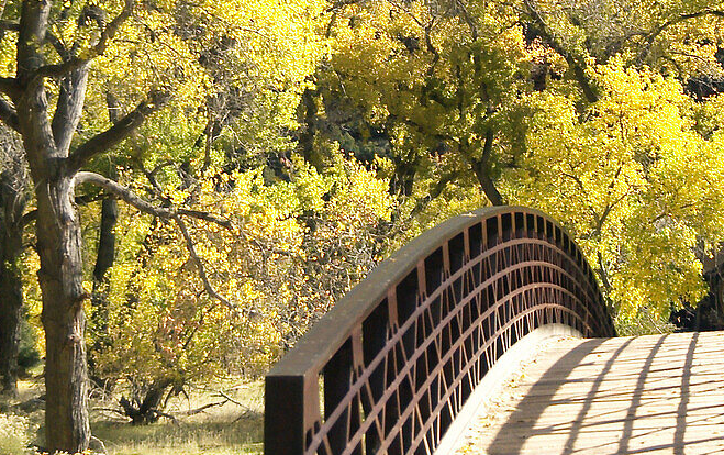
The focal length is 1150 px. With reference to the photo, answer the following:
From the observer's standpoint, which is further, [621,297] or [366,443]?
[621,297]

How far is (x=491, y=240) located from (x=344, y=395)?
19.5ft

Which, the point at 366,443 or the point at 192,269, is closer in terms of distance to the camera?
the point at 366,443

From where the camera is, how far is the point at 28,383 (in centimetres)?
5024

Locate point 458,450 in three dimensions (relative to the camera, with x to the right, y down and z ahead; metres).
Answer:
(0.61, 1.40, 7.27)

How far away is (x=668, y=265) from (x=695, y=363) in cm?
1744

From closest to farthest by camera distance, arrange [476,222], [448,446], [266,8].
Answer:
[448,446] < [476,222] < [266,8]

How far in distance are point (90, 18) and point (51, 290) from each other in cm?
304

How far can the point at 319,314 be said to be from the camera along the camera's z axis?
12.6m

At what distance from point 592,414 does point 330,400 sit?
3.79 meters

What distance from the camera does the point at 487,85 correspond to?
1205 inches

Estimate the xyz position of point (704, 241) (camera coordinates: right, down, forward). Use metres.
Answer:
(8.65, 0.36, 28.61)

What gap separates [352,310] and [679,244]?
76.3 ft

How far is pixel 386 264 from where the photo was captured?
595 centimetres

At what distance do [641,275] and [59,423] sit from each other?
1729cm

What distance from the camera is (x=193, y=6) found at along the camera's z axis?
10870 millimetres

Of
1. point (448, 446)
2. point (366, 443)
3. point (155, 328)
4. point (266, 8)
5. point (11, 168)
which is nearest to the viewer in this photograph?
point (366, 443)

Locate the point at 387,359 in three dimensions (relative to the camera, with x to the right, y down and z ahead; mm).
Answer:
(128, 662, 5803)

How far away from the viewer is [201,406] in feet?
115

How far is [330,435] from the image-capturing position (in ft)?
16.2

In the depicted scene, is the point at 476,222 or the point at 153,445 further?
the point at 153,445

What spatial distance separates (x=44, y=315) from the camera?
1325cm

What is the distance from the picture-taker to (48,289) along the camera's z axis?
1316 cm
